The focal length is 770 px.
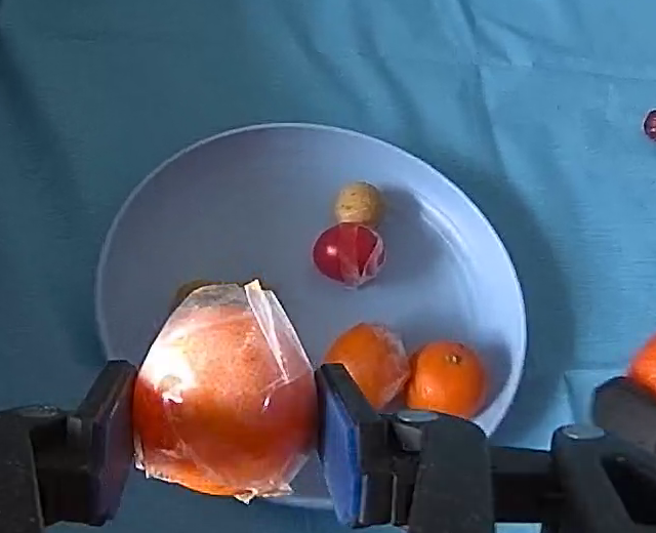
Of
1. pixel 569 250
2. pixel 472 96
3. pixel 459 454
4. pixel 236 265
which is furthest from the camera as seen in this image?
pixel 472 96

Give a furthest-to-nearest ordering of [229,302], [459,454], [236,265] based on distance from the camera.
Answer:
[236,265]
[229,302]
[459,454]

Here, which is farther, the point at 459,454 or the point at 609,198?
the point at 609,198

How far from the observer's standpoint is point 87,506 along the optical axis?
0.324ft

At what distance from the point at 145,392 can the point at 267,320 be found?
0.084ft

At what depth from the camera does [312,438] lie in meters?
0.14

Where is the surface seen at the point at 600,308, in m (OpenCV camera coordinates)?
(0.148, 0.024, 0.397)

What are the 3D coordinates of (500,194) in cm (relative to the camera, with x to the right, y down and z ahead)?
(10.0, -4.0, 43.0)

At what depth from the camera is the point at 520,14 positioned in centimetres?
51.9

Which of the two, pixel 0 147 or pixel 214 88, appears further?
pixel 214 88

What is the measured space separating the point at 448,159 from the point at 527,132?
0.203 feet

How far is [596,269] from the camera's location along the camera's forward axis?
41.2cm

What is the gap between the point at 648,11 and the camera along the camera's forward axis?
1.814 ft

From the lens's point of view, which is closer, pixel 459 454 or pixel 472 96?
pixel 459 454

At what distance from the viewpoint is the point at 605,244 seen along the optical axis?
42.2 centimetres

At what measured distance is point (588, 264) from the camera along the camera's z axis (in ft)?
1.35

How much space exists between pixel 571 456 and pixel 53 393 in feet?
0.86

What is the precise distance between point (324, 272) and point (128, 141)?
129 millimetres

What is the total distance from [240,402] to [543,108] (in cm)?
39.7

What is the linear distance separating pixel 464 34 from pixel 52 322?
32.9 cm

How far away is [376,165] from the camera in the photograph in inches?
15.55

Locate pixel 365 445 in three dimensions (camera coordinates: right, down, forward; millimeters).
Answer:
(6, 26, 109)

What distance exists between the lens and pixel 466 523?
0.08 metres
